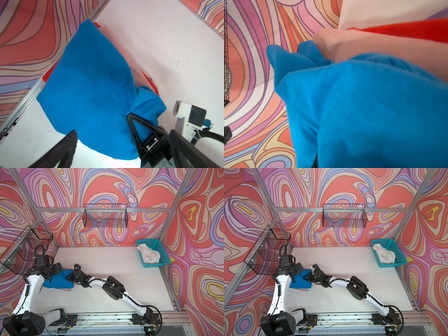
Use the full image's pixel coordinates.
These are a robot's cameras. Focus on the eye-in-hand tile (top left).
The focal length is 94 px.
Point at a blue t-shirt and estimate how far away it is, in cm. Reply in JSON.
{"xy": [92, 87], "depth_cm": 16.1}
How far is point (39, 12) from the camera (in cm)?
20.2
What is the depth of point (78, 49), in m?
0.138
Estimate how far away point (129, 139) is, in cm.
19.9
